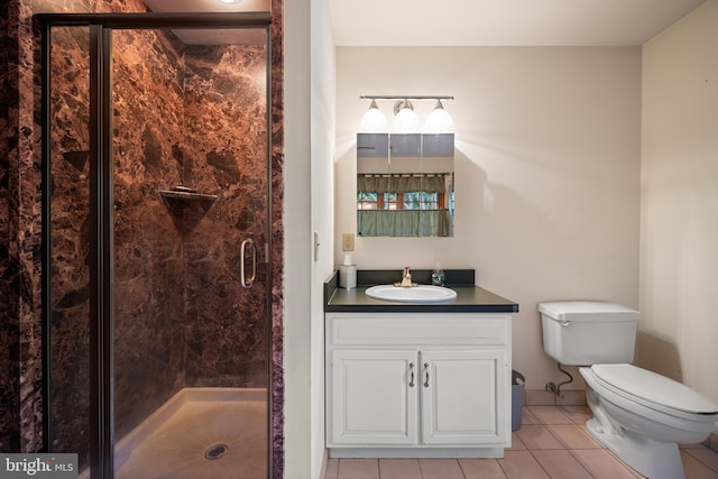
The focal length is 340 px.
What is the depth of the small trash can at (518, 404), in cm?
201.6
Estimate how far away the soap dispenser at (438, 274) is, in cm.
220.7
